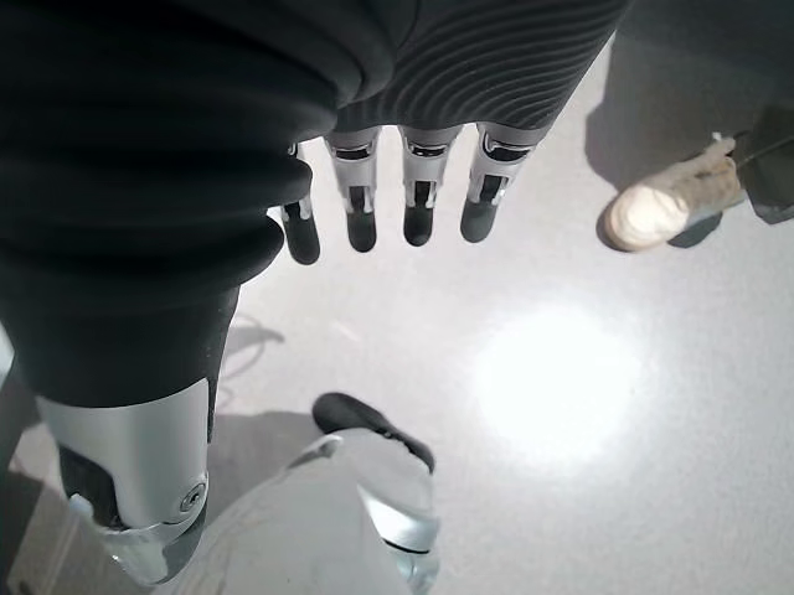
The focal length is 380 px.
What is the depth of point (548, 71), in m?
0.072
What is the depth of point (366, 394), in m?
0.576
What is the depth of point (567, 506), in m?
0.528
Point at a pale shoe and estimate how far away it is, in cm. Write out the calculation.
Location: (663, 206)
Edges: (660, 171), (692, 226)
Size in the image = sqrt((692 - 660)**2 + (226 - 171)**2) = 64 px
Actual size ~ 9.0 cm
Depth = focal length * actual size / size in the image = 380 * 9.0 / 64 = 53.4 cm
